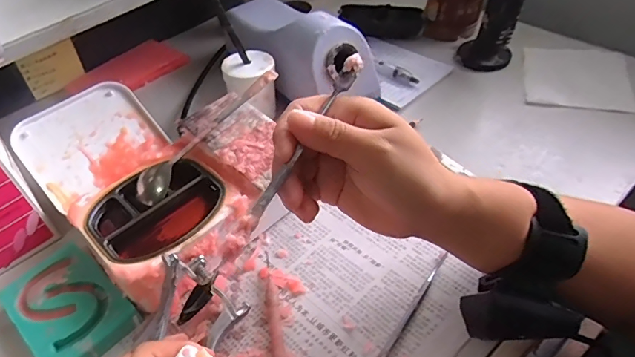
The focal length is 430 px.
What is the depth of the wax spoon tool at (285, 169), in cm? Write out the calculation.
Edges: (359, 55), (218, 268)
Physical size parallel to the image plane ≈ 15.0 cm
Size in the image = √((359 − 218)² + (268 − 55)²) = 255 px
Distance from the camera = focal length × physical size / size in the image = 430 × 15.0 / 255 = 25.3 cm
